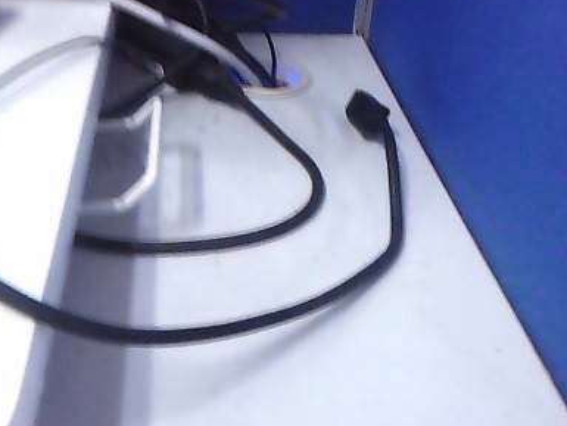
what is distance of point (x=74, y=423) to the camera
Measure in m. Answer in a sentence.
The depth of point (x=74, y=423) is 0.245 m.
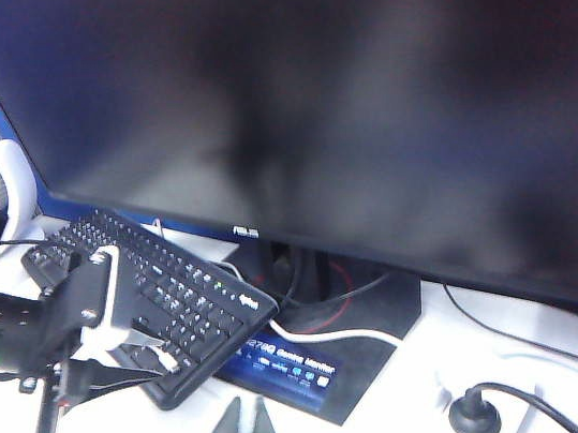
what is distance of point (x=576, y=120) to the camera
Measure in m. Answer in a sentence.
The depth of point (x=576, y=120) is 0.257 m.
